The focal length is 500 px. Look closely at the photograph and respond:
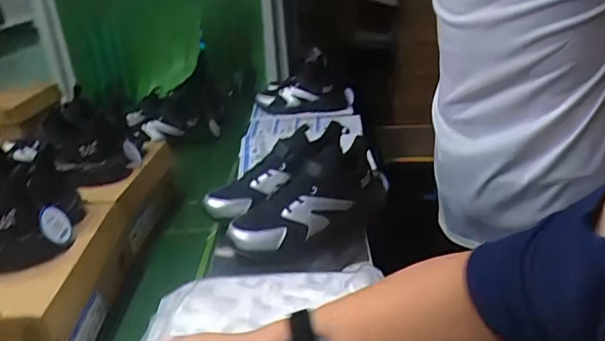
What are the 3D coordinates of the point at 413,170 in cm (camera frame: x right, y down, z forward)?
(29.8, -0.1, 133.1)

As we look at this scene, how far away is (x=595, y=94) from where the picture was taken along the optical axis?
61.1 cm

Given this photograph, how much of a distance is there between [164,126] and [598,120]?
78.7 centimetres

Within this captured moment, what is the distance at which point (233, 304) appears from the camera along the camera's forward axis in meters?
0.582

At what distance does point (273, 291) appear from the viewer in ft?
2.003

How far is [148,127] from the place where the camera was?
105.7 cm

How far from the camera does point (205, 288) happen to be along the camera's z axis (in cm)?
61.4

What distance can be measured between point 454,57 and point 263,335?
0.478 metres

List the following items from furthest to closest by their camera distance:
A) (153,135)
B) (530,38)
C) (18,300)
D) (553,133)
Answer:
(153,135)
(553,133)
(530,38)
(18,300)

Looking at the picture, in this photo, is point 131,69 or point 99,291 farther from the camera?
point 131,69

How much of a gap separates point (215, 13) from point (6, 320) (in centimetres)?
70.4

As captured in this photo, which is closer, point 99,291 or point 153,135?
point 99,291

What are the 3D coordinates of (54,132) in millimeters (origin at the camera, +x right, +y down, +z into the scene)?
(-339, -52, 677)

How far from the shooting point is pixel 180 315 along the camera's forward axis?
576mm

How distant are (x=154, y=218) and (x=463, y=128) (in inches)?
19.46

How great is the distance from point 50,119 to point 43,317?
0.966 ft

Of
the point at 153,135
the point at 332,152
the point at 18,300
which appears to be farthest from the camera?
the point at 153,135

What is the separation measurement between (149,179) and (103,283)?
0.589 ft

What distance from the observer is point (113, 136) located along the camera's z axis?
727 mm

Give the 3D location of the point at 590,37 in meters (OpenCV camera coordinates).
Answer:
(0.328, -0.151, 0.563)

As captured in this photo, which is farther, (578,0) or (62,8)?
(62,8)

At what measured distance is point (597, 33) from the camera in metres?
0.560

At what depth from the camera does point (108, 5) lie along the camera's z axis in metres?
1.068
